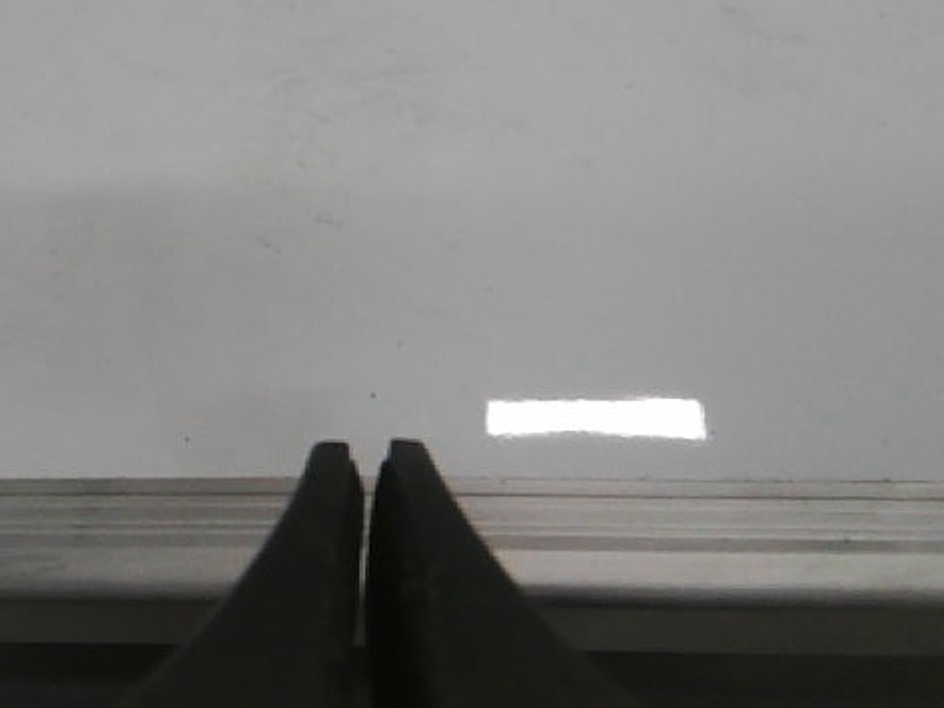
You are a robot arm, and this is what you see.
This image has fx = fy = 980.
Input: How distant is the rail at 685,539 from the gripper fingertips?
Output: 0.080 metres
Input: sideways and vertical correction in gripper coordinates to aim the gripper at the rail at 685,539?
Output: 0.056 metres to the right / 0.038 metres down
